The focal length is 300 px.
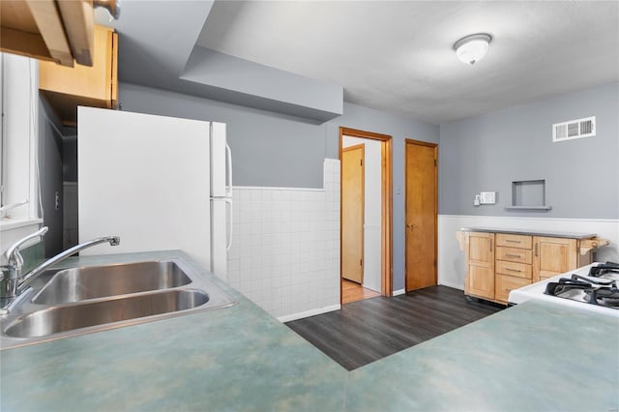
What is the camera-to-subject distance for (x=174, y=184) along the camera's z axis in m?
1.90

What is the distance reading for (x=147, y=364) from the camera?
57cm

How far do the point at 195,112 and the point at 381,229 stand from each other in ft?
8.73

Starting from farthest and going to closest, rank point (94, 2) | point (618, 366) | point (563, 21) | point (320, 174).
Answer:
point (320, 174), point (563, 21), point (618, 366), point (94, 2)

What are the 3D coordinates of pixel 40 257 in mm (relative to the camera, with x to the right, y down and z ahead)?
(-1349, 259, 1490)

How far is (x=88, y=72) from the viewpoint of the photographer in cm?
174

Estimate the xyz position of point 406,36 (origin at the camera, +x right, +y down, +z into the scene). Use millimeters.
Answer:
(712, -1243, 2178)

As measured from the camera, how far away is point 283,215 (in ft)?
10.0

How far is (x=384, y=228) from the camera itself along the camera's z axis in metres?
3.94

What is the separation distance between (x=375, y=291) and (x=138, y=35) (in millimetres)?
3728

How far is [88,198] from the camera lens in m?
1.67

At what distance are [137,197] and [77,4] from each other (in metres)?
1.61

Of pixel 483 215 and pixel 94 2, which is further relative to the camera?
pixel 483 215

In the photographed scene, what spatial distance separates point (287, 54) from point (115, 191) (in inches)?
65.3

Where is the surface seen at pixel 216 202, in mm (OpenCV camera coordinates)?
(-639, -23, 2037)

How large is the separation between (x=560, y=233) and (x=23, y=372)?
3901 millimetres

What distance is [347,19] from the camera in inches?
78.3

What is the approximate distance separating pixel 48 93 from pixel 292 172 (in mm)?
1960

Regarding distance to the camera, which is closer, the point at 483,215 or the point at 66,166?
the point at 66,166

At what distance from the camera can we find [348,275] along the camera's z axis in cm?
465

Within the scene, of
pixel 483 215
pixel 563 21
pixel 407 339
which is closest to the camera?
pixel 563 21

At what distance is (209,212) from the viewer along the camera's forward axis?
2.01 m
